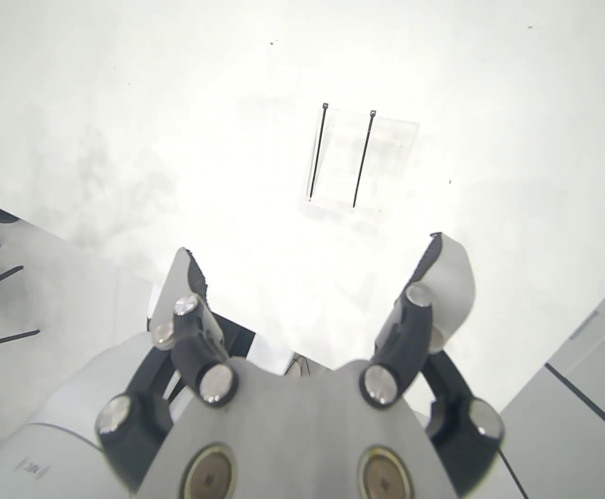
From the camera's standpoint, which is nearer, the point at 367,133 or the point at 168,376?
the point at 168,376

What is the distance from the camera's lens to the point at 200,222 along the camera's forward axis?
306 millimetres

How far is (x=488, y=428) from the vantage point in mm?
61

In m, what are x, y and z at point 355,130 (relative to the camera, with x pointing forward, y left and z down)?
(0.235, -0.044, -0.117)

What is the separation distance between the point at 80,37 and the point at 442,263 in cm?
47.7

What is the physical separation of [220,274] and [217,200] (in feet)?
0.366

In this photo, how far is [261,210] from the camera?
0.283m

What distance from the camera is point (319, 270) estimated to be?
0.284 meters

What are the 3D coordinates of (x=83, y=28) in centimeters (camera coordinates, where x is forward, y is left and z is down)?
(26.2, 29.5, -26.2)

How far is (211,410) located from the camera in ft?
0.193

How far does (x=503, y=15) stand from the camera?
0.185m

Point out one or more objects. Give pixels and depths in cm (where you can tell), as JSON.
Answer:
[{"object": "clear rectangular sheet", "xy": [396, 141]}, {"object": "table", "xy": [141, 93], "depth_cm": 27.2}]

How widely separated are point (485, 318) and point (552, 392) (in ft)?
4.251

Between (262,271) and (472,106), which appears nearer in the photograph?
(472,106)

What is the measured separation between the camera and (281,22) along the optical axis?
221 millimetres

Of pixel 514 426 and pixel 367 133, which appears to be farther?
pixel 514 426

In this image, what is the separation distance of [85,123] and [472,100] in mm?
488

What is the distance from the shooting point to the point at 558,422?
0.973 metres
